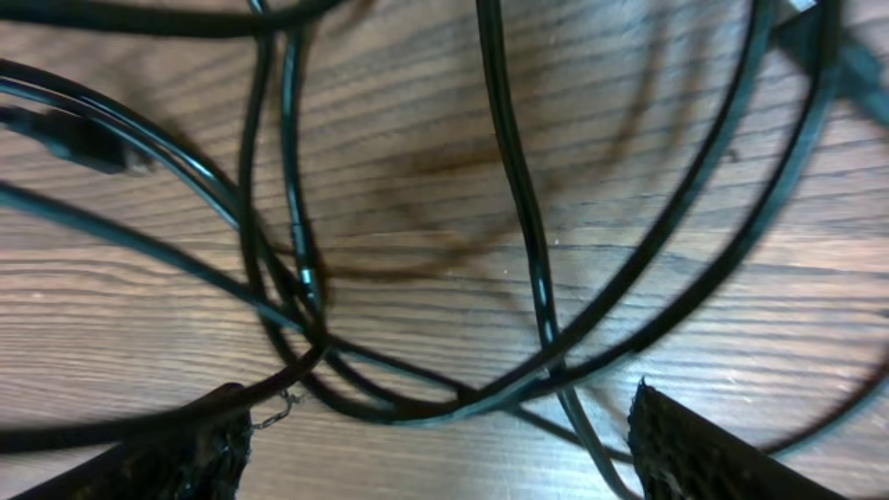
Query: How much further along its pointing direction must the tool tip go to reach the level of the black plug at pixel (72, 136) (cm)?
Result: 7.7
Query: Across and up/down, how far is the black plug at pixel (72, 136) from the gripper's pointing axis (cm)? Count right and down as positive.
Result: -12.1, -4.1
